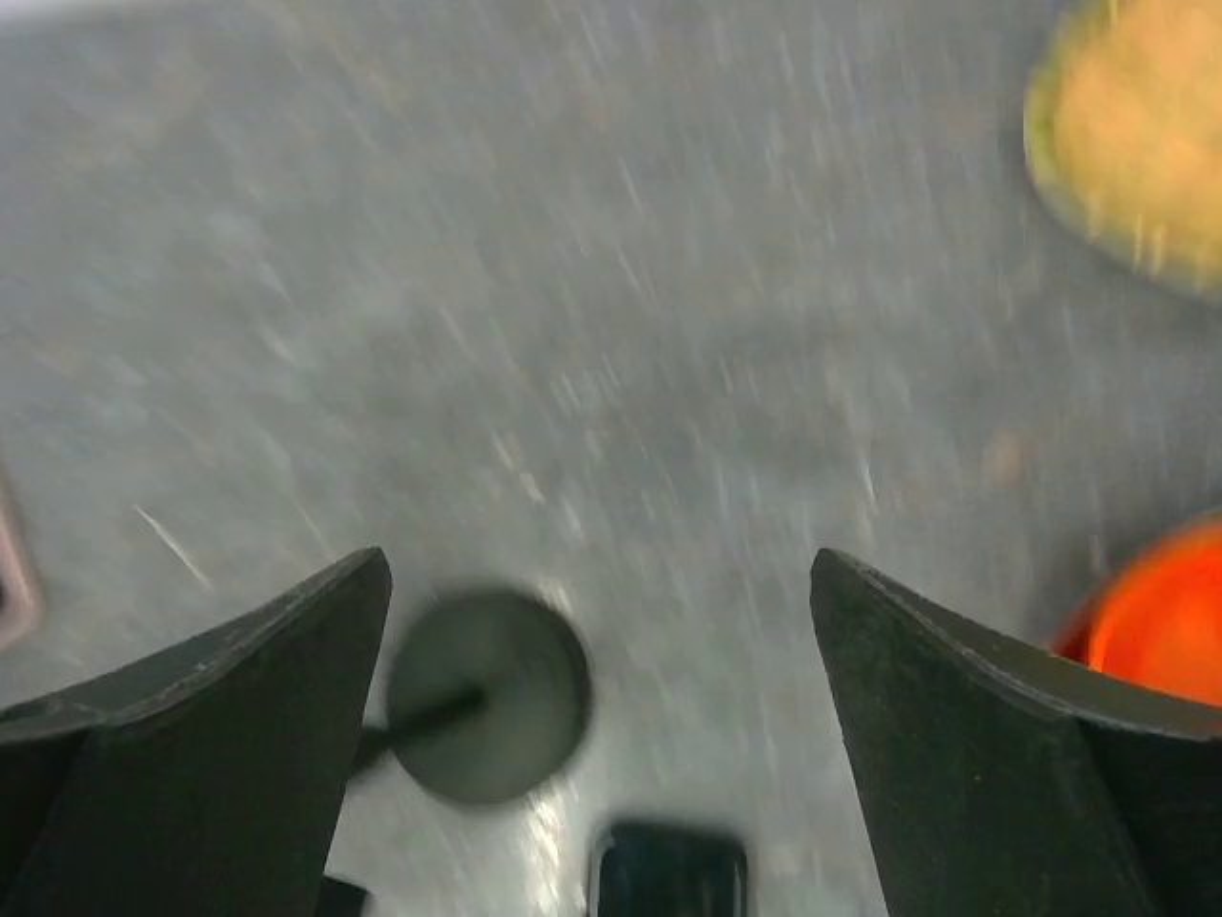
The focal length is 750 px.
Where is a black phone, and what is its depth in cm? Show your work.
Pixel: (652, 870)
Edge pixels: (590, 869), (747, 869)
Span in pixels = 747 - 590 = 157 px
True span ~ 7.5 cm
Depth = focal length * true span / span in pixels = 750 * 7.5 / 157 = 35.8 cm
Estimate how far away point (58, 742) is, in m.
0.06
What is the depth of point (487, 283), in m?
0.42
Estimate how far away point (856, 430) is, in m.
0.36
